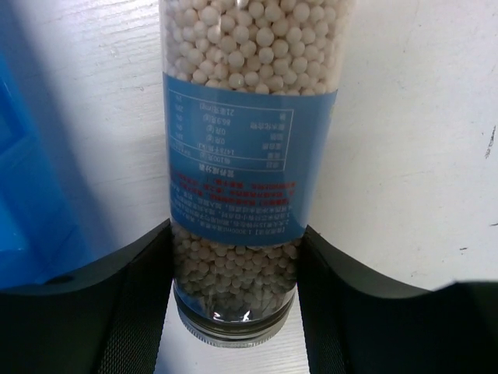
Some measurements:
What's the grasp width for the blue-and-white label?
2.1 in
Please tell me the depth of the blue-and-white label as seen from the camera.
3.6 in
